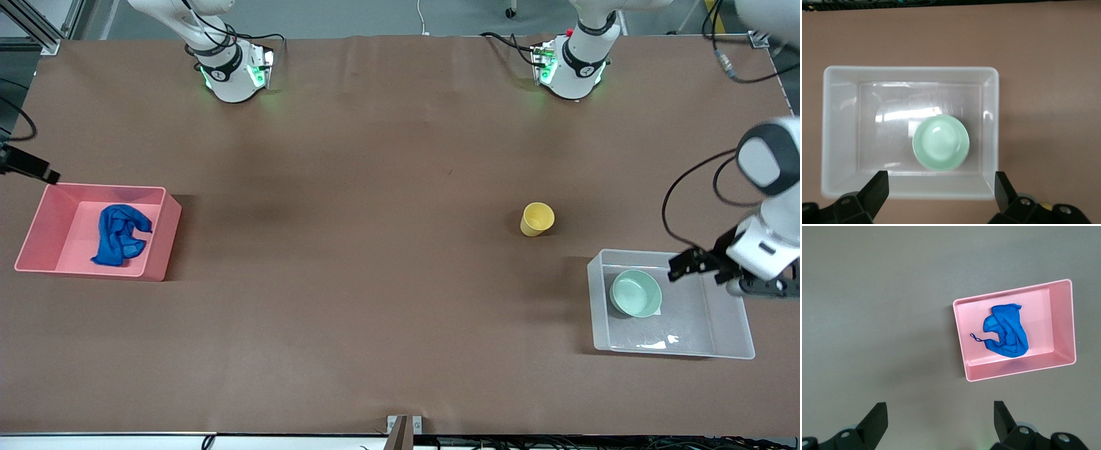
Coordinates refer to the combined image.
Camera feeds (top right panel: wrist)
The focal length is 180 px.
the box at (839, 135) side-to-side offset: left: 8.8 inches
fingertip distance (the bowl at (940, 142)): 10.4 inches
end effector to the box at (839, 135) axial: 8.0 inches
